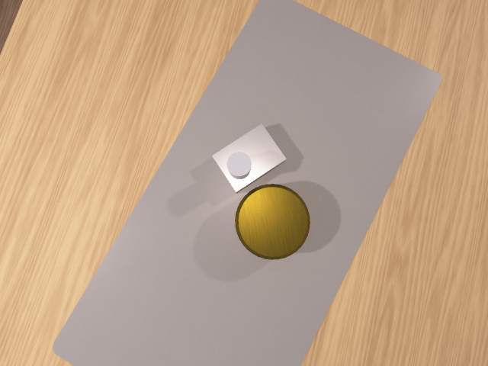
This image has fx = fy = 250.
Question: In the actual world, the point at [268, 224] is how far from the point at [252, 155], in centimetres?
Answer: 8.4

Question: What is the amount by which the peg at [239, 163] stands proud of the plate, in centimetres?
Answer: 2.9

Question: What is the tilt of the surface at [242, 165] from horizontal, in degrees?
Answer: 0

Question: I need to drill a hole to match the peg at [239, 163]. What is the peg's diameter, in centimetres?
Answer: 2.7

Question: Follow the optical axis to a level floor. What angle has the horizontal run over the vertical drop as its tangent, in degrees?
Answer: 6

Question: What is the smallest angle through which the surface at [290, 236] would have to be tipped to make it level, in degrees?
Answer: 0

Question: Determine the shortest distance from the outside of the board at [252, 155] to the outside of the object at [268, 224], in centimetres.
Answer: 0.8

